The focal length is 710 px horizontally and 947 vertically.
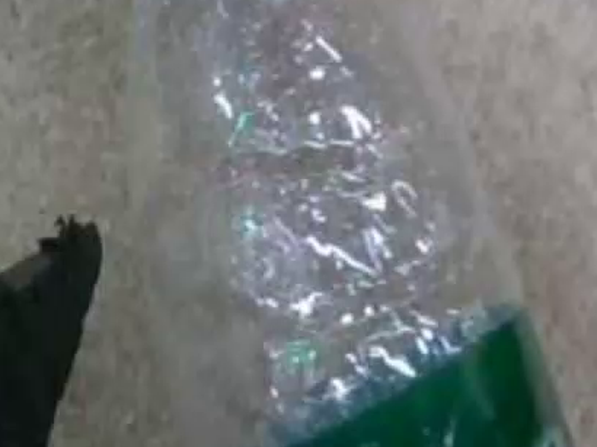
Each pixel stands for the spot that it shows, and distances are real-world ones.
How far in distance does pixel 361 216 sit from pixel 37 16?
0.08 m

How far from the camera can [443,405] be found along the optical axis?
9.4cm

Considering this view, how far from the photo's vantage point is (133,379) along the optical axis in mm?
140

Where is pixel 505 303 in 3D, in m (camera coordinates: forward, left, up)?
(0.103, -0.031, -0.009)

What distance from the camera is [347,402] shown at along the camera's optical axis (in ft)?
0.31

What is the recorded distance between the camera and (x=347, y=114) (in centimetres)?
10.9

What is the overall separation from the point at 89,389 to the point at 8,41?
0.174 ft

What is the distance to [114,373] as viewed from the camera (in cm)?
13.9

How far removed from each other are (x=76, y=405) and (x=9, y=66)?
51mm

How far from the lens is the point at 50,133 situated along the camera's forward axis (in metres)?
0.14

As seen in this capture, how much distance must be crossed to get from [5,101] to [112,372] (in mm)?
44

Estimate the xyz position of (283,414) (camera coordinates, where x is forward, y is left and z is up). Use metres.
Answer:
(0.098, 0.002, -0.020)

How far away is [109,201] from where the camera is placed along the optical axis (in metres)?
0.14

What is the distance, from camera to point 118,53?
0.483ft
